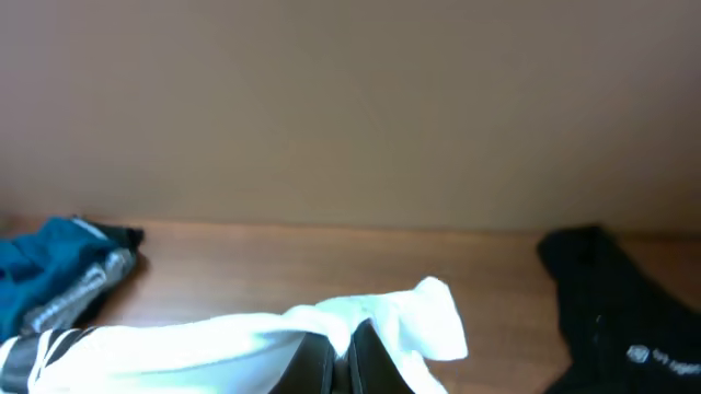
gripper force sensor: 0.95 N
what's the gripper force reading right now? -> 0.95 N
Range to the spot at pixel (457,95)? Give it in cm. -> 49.5
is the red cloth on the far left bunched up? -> it's blue, not red, and yes, bunched up
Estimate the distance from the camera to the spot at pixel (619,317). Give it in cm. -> 55.2
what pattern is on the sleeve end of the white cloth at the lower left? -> black and white stripes
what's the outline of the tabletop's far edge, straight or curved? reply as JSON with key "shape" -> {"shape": "straight"}
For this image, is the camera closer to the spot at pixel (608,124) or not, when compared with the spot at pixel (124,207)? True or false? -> True
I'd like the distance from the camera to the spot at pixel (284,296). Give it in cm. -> 67.0
